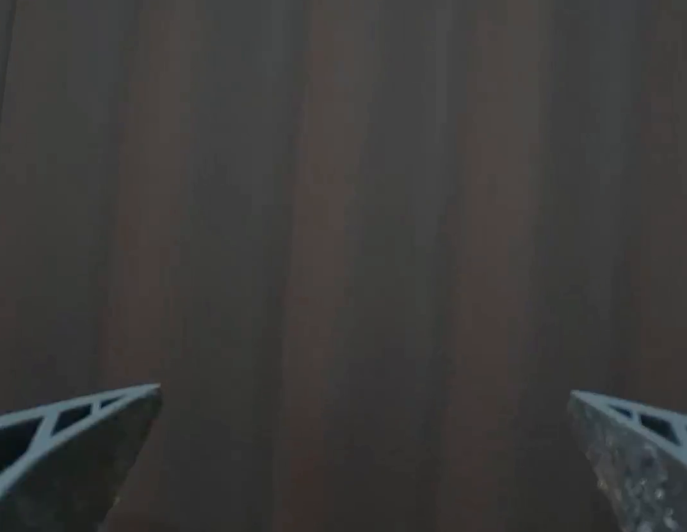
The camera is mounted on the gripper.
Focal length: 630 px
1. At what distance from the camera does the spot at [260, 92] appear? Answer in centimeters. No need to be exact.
83
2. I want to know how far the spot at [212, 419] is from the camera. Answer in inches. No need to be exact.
34
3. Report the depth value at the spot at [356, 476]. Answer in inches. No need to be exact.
33
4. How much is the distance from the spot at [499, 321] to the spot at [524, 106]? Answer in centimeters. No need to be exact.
27
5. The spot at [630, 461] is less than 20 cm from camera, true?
Yes
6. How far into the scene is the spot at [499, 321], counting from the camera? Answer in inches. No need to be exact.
30
